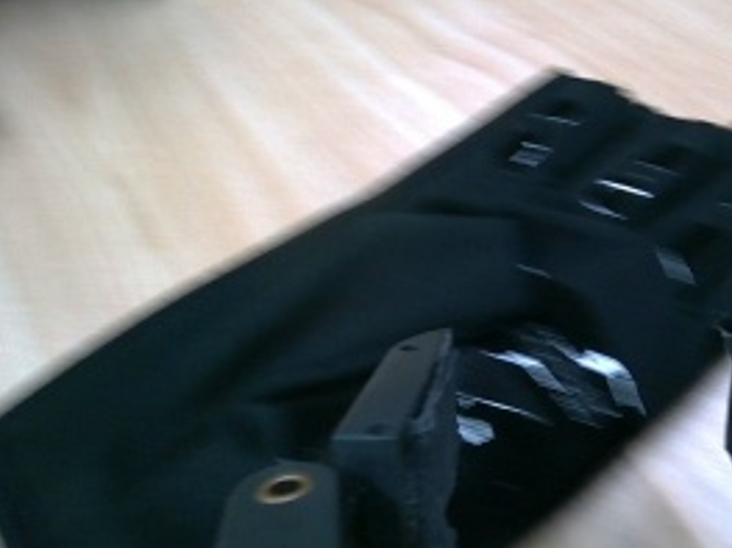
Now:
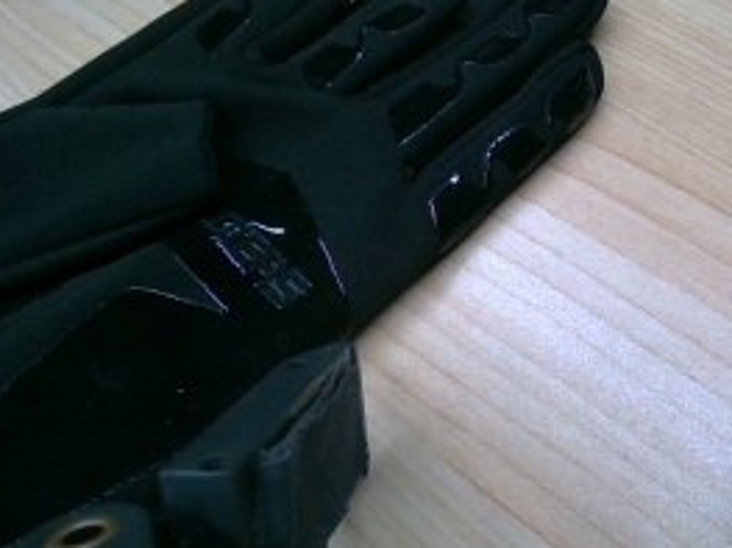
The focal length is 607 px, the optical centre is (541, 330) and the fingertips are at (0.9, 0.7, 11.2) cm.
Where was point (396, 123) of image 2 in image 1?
[673, 257]
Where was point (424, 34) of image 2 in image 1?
[695, 175]
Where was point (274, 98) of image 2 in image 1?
[568, 221]
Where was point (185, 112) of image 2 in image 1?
[501, 230]
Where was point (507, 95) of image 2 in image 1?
out of view
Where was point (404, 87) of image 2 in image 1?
[677, 222]
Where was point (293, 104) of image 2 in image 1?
[585, 227]
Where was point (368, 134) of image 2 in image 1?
[651, 265]
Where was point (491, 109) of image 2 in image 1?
out of view
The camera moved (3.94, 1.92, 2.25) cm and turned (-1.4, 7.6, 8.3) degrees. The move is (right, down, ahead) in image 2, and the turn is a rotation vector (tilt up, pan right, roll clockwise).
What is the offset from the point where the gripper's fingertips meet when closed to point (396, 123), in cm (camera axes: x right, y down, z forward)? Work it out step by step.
Same point in image 1: (673, 257)
Lens distortion: small
Corrected for the turn = (673, 257) rotated by (1.4, -7.6, -8.3) degrees = (578, 231)
Parallax in x = 578 - 396 = 182 px
Pixels from centre = 578 - 541 = 37 px
Depth = (focal length · move right - pixels from centre · move ahead) / parallax = (607 · 3.94 - 37 · 2.25) / 182 = (2391.58 - 83.25) / 182 = 2308.33 / 182 = 12.7 cm
Right of the camera = (x - centre x) · depth / focal length = (396 - 541) · 12.7 / 607 = -3.0 cm
Down from the camera = (y - centre y) · depth / focal length = (123 - 330) · 12.7 / 607 = -4.3 cm
From the fingertips = (right, down, depth) - fingertips = (-3.0, -4.3, 12.7) - (0.9, 0.7, 11.2) = (-3.9, -5.0, 1.5) cm
Between the fingers? no
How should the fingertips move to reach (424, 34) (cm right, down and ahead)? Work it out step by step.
Same point in image 1: (695, 175)
Lens distortion: small
Corrected for the turn = (695, 175) rotated by (1.4, -7.6, -8.3) degrees = (588, 148)
Parallax in x = 588 - 424 = 164 px
Pixels from centre = 588 - 541 = 47 px
Depth = (focal length · move right - pixels from centre · move ahead) / parallax = (607 · 3.94 - 47 · 2.25) / 164 = (2391.58 - 105.75) / 164 = 2285.83 / 164 = 13.9 cm
Right of the camera = (x - centre x) · depth / focal length = (424 - 541) · 13.9 / 607 = -2.7 cm
Down from the camera = (y - centre y) · depth / focal length = (34 - 330) · 13.9 / 607 = -6.8 cm
From the fingertips = (right, down, depth) - fingertips = (-2.7, -6.8, 13.9) - (0.9, 0.7, 11.2) = (-3.6, -7.5, 2.7) cm
Between the fingers? no
